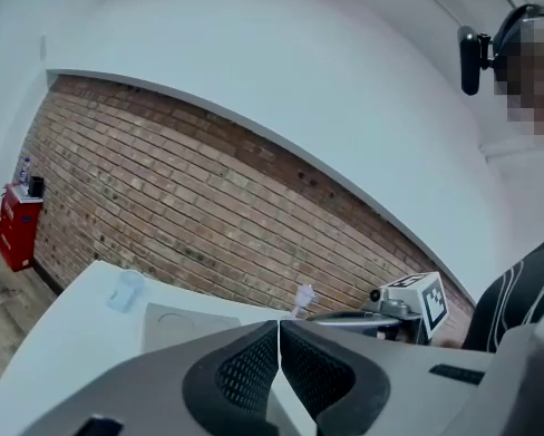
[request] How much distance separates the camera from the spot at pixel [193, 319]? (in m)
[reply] 0.319 m
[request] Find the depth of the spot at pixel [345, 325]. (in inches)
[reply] 5.5 in
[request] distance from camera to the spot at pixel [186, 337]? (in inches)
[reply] 10.2 in
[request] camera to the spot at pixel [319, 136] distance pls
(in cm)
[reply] 70.8 cm
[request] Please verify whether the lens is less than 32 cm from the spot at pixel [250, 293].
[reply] no
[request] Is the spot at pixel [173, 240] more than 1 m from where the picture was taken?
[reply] no
